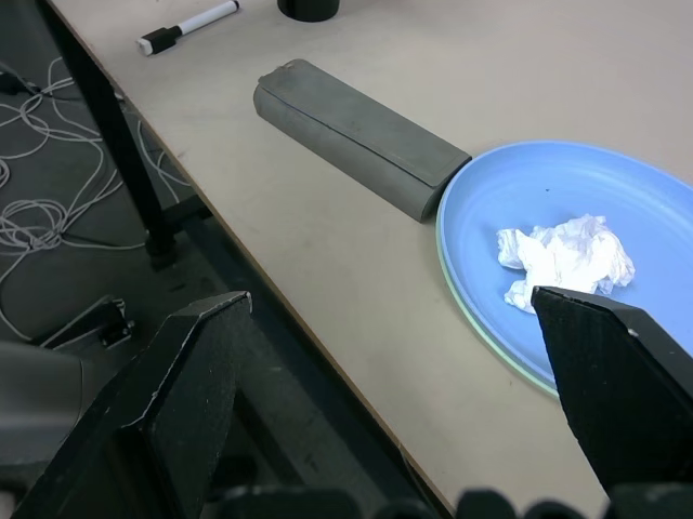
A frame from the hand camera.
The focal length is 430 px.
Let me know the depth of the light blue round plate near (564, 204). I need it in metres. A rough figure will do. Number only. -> 0.27
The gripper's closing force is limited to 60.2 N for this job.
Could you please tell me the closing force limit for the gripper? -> 60.2 N
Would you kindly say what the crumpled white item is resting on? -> It is resting on a blue plate.
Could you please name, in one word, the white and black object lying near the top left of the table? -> Marker
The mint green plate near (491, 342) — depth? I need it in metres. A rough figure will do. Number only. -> 0.21
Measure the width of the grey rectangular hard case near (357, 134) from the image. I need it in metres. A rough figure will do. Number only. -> 0.05
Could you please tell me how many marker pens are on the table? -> There is one marker pen on the table.
